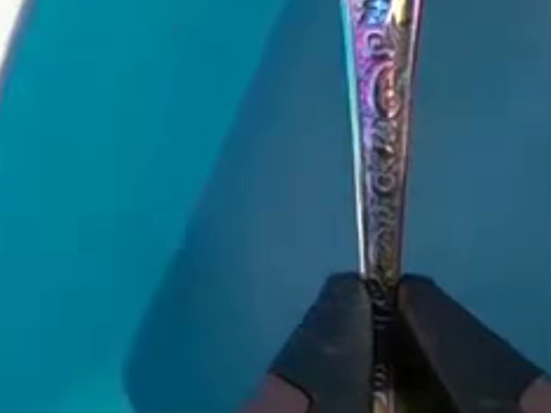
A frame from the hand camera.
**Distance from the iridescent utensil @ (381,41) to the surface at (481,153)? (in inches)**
2.7

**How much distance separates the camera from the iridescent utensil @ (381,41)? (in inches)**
3.5

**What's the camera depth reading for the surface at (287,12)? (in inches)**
6.2

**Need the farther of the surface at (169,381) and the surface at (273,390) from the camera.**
surface at (169,381)

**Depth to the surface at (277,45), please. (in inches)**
6.3

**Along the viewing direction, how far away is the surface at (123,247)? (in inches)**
6.3

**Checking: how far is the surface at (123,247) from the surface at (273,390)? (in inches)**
3.8

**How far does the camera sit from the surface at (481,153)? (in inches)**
5.9

